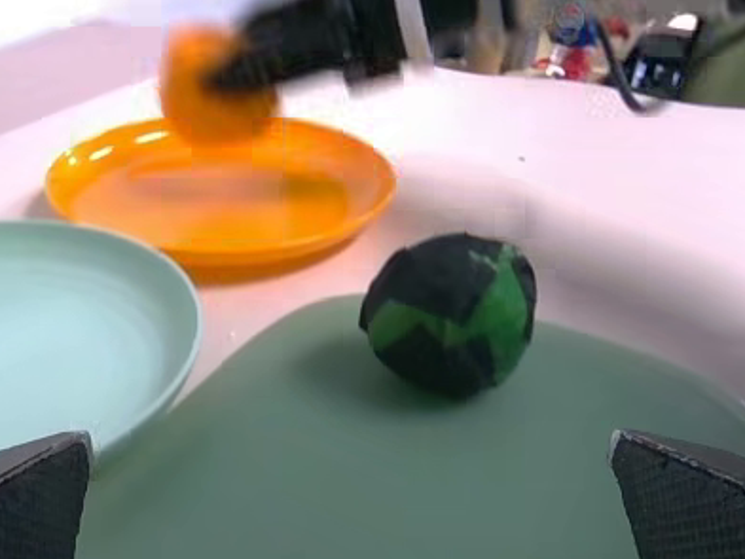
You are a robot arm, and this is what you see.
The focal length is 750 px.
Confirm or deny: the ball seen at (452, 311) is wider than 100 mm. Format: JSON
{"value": false}

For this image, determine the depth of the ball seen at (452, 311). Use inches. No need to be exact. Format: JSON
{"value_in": 10}

